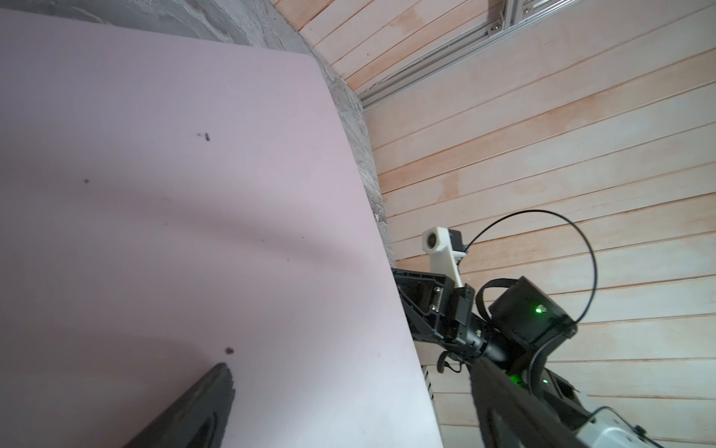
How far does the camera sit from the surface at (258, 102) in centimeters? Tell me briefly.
I'd estimate 15.4 cm.
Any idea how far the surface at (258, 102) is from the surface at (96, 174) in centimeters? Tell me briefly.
8.9 cm
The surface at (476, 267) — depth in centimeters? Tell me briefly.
Around 64.5 cm.
